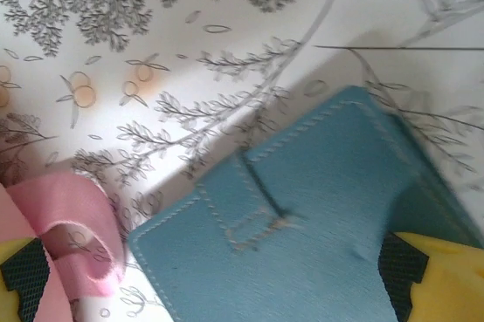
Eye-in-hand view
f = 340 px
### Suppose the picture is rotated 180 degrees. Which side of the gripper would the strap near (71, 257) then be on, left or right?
right

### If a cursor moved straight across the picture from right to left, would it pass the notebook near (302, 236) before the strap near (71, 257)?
yes

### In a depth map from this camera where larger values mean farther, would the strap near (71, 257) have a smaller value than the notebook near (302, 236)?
no

